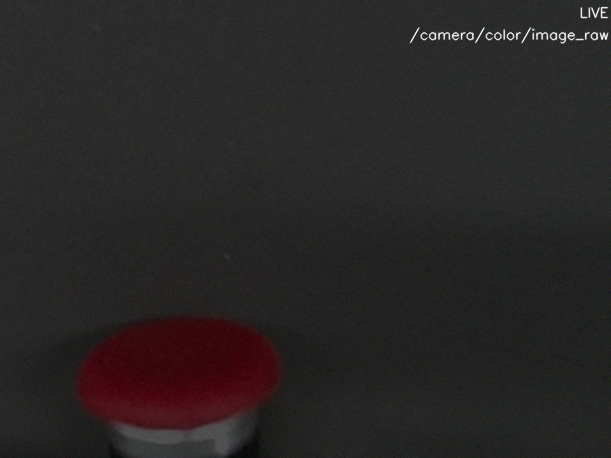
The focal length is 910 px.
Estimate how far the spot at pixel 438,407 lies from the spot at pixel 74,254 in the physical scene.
The 3D distance between the spot at pixel 74,254 and the spot at pixel 438,407 comes to 0.08 m.
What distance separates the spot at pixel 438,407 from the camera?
From the lens, the spot at pixel 438,407 is about 0.20 m away.
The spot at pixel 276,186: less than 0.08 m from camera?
Nope.
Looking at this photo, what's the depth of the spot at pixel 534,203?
The spot at pixel 534,203 lies at roughly 0.19 m from the camera.
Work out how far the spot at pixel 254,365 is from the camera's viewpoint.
Looking through the camera, the spot at pixel 254,365 is about 0.18 m away.
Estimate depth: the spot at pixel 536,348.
From the viewpoint of this photo, the spot at pixel 536,348 is 0.20 m away.
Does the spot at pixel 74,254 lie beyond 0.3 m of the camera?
Nope.
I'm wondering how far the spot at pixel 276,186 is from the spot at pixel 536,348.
The real-world distance between the spot at pixel 536,348 and the spot at pixel 276,186 is approximately 0.06 m.
